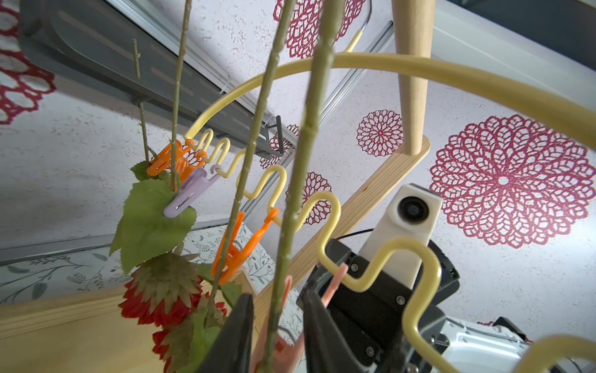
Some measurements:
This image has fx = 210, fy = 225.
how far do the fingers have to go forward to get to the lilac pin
12.4 cm.
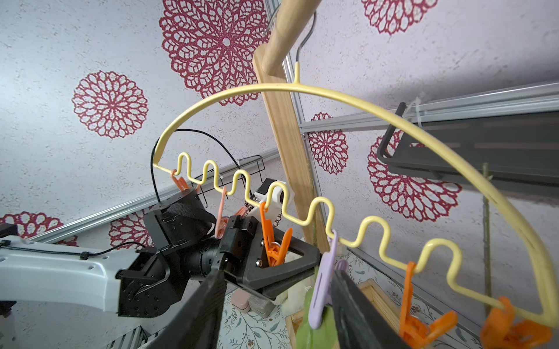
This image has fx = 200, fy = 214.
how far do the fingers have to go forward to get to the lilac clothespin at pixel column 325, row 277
3.7 cm.
